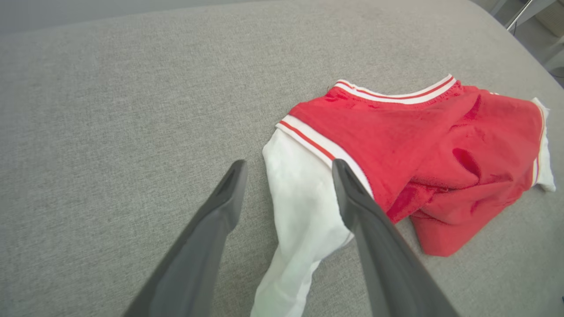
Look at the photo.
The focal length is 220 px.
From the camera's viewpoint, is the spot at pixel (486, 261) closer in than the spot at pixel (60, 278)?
no
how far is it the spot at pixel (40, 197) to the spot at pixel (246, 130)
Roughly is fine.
154 mm
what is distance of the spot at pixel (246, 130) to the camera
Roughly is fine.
190 mm
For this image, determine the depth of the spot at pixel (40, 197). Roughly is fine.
142 mm
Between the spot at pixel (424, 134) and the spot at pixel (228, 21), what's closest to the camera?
the spot at pixel (424, 134)
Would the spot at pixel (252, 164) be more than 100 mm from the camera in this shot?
yes
